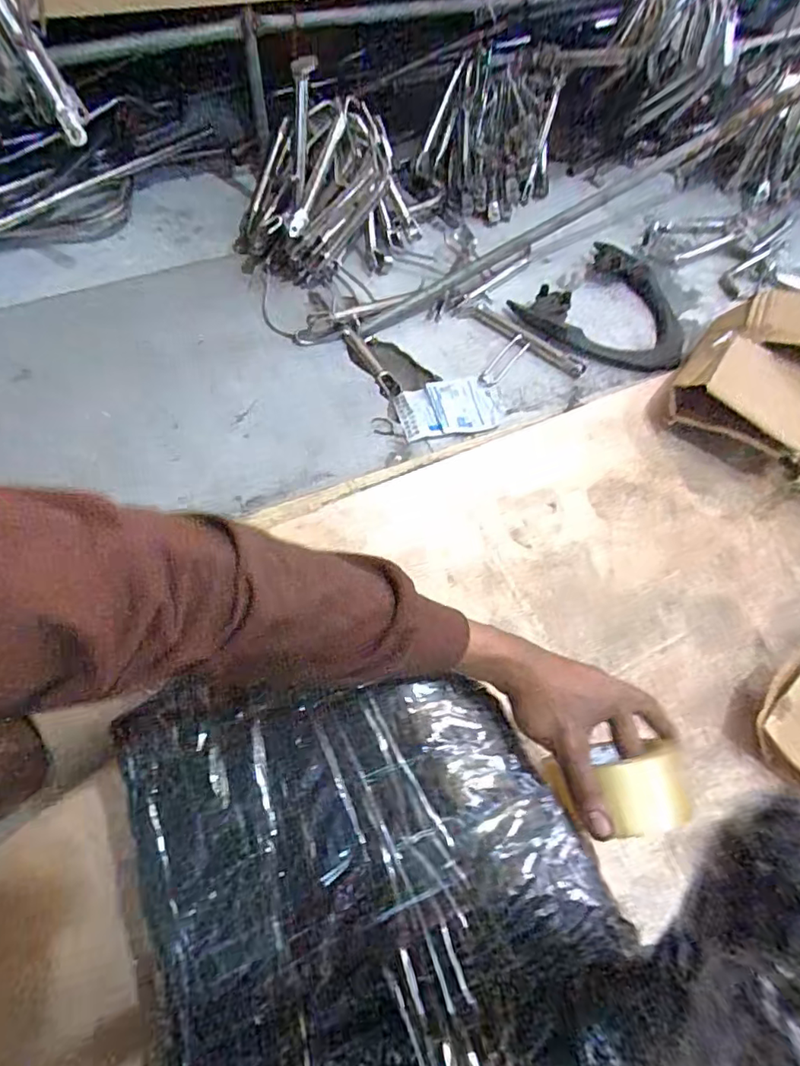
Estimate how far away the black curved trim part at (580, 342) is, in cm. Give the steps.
Opposite edges: (506, 306), (671, 306)
True size ≈ 30.4 cm
Size in pixels = 671 − 506 = 165 px
Focal length ≈ 560 px
Distance from the camera = focal length × true size ÷ size in pixels = 560 × 30.4 ÷ 165 = 103.2 cm
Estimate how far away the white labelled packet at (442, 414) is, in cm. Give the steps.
Opposite edges: (396, 417), (500, 402)
True size ≈ 17.1 cm
Size in pixels = √((500 − 396)² + (417 − 402)²) = 105 px
Distance from the camera = focal length × true size ÷ size in pixels = 560 × 17.1 ÷ 105 = 91.2 cm
